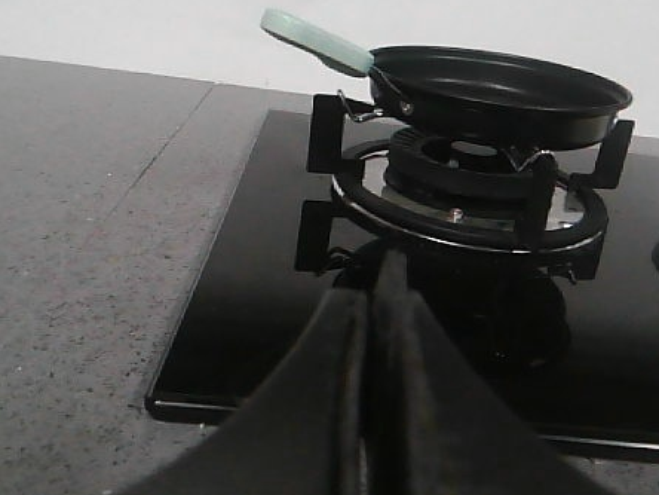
(1) Tell me whether the point at (328,136) is closer to the camera than the point at (431,115). (yes/no)
Solution: No
(2) Can you tell if the point at (39,69) is more than 1000 mm away from the camera? (yes/no)
Solution: No
(3) How far off is the point at (134,246) from whoever took this picture? No need to be exact.
Solution: Around 375 mm
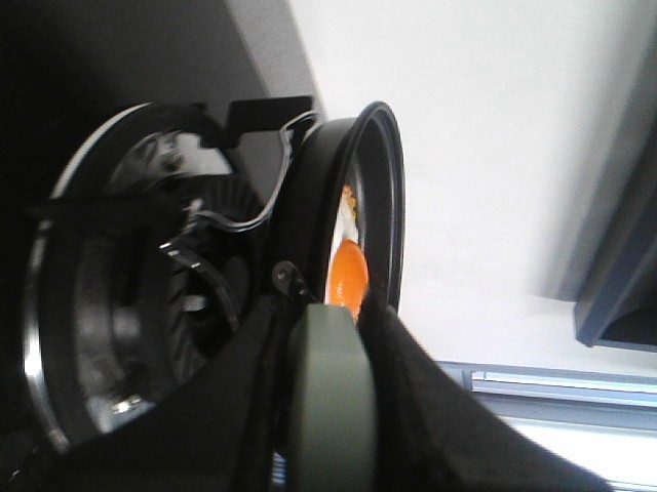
(4) Tell me whether the point at (66,46) is closer to the camera than the point at (414,146). (yes/no)
Solution: Yes
(5) Can you tell if the point at (385,438) is more than 52 mm away from the camera? (yes/no)
Solution: Yes
(6) How far off is the point at (377,384) from whoever took this picture? No need to be exact.
Solution: Around 94 mm
